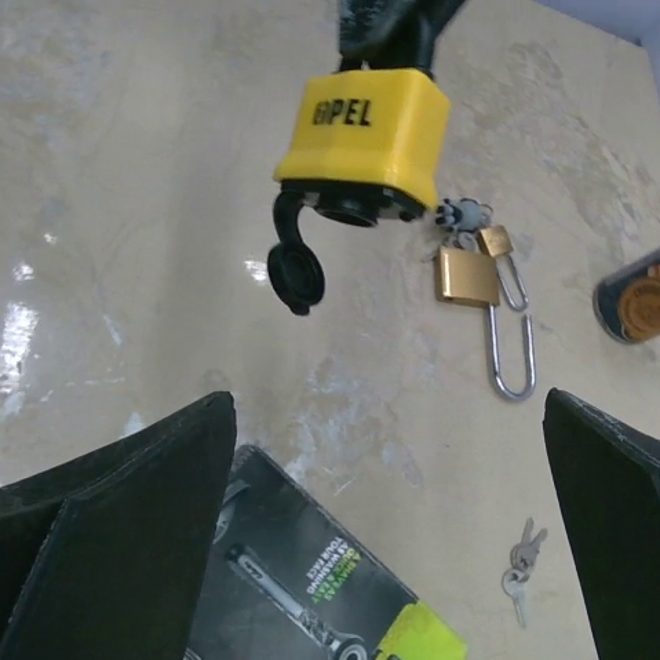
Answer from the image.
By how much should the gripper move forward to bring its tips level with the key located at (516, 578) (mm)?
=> 38 millimetres from the fingertips.
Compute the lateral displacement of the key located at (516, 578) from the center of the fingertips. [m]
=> Roughly 0.093 metres to the right.
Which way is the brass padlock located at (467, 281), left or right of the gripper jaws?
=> Right, judging by the image.
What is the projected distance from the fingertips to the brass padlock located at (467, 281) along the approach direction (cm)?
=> It's 24.8 centimetres.
